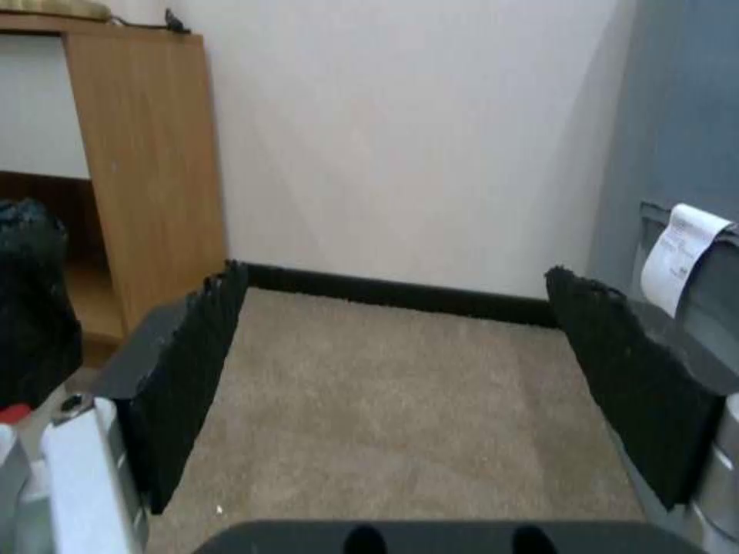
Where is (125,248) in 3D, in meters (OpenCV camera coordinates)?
(-0.408, -0.036, 0.618)

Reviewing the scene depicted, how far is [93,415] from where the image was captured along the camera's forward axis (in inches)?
2.55

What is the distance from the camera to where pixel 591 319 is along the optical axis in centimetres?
10.5

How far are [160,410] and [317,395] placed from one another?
0.60 m

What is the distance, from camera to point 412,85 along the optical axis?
75.0 cm

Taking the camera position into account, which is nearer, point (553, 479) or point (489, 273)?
point (553, 479)

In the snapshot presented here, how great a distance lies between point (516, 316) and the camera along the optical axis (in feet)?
2.75

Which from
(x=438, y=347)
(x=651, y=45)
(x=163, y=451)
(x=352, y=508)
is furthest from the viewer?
(x=438, y=347)

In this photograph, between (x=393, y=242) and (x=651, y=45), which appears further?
(x=393, y=242)

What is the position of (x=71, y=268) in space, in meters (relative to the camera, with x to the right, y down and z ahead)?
(-0.695, -0.015, 0.859)

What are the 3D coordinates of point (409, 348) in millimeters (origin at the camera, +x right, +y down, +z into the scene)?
(78, 110, 767)

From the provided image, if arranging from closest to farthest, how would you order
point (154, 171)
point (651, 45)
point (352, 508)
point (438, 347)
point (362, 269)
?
point (352, 508) < point (651, 45) < point (154, 171) < point (438, 347) < point (362, 269)

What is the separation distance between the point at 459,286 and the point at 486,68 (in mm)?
345

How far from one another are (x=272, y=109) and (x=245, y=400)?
1.533ft

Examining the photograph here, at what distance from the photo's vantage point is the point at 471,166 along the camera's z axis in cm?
77.2

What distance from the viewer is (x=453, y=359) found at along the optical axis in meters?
0.74

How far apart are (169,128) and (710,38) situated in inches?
33.87

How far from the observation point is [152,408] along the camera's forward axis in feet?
0.24

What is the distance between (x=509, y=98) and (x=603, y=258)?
283 mm

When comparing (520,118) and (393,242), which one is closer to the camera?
(520,118)

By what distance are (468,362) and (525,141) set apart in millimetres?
345

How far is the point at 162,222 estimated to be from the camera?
695 millimetres

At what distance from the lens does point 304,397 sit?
2.137 feet
